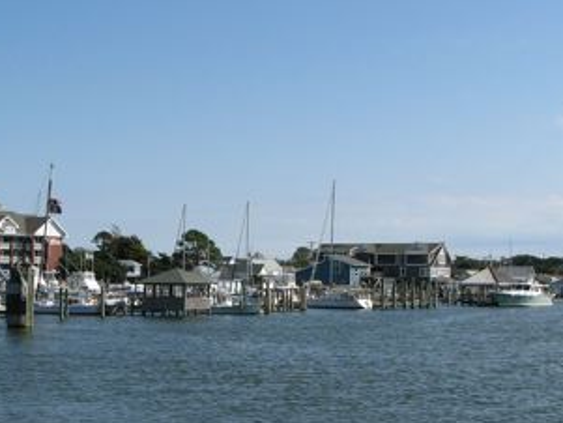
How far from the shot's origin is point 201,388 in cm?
4104

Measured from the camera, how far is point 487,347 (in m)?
69.0

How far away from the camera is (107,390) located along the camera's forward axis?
3956cm

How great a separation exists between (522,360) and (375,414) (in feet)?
85.8

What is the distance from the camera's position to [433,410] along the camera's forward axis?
114ft

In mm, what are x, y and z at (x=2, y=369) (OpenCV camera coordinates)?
(-12476, 7086, 48018)

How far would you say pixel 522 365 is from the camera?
53760 millimetres

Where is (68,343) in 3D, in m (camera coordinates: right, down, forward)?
(-13.22, 8.19, 66.64)

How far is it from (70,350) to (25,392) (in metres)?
21.7

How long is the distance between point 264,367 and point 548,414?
19633 millimetres

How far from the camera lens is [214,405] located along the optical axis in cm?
3563

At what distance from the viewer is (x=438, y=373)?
48953mm

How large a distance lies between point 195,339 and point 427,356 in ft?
63.3

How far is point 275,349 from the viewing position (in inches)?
2586

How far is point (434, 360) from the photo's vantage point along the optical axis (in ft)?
188

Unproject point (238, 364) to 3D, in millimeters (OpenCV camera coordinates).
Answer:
(-2136, 7564, 53499)
